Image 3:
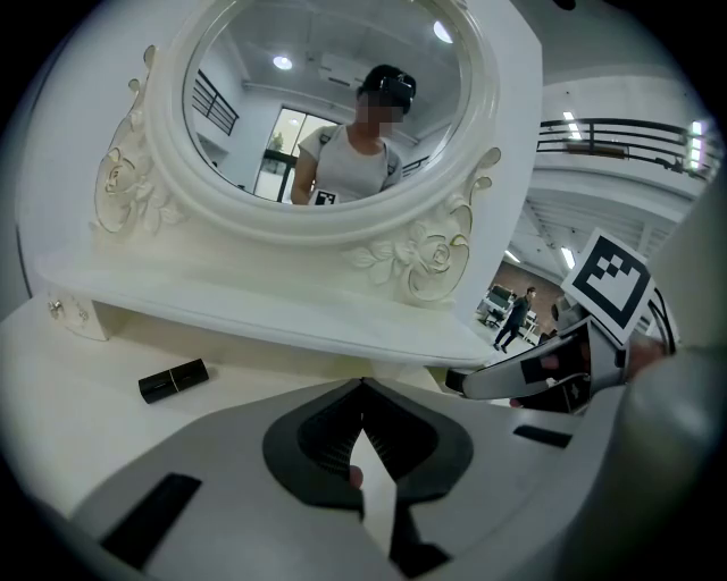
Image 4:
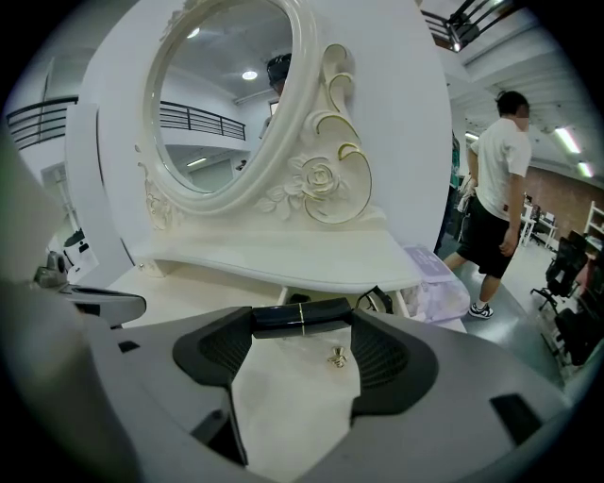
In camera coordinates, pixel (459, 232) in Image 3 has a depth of 25.9cm.
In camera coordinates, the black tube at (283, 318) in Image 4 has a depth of 8.7cm.
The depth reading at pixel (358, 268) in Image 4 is 16.0cm.
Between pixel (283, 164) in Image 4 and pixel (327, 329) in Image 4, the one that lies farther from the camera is pixel (283, 164) in Image 4.
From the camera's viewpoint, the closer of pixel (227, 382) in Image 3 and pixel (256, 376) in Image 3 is pixel (227, 382) in Image 3.
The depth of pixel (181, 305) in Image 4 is 22.8cm.
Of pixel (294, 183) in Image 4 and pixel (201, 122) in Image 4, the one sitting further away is pixel (201, 122) in Image 4.
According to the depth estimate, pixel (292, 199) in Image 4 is 24.9cm from the camera.
